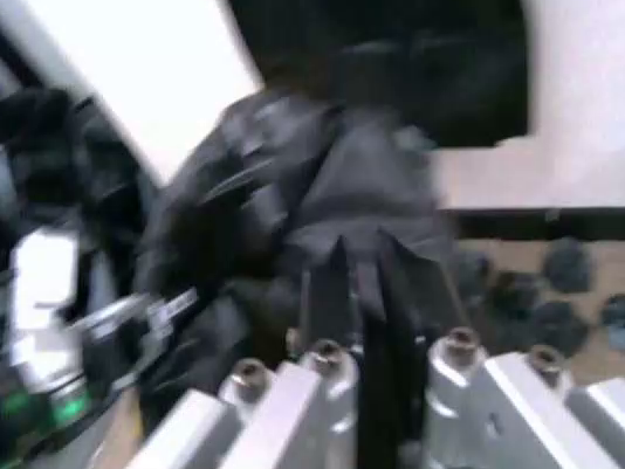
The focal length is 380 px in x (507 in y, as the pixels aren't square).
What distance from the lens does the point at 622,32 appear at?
37.6 cm

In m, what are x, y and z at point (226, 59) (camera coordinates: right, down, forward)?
(-0.131, -0.201, 0.593)

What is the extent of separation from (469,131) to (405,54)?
9.7cm

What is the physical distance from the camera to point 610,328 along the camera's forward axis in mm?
487

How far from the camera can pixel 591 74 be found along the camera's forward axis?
0.409 meters

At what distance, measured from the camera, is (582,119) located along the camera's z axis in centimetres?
44.4

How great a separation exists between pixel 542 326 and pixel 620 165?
0.183 m

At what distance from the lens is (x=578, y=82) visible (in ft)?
1.379

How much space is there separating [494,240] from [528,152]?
0.138 metres

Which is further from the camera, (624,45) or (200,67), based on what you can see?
(200,67)

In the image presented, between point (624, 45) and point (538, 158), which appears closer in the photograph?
point (624, 45)

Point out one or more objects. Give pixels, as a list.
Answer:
- bag (304, 181)

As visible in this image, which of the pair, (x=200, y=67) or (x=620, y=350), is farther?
(x=200, y=67)

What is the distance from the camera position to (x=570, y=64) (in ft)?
1.353

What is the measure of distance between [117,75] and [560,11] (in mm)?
698

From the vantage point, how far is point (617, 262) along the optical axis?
51.9 cm

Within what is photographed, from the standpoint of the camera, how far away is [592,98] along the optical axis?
1.394 ft

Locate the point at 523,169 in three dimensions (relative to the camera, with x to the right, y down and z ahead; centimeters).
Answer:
(29.2, -6.8, 51.5)
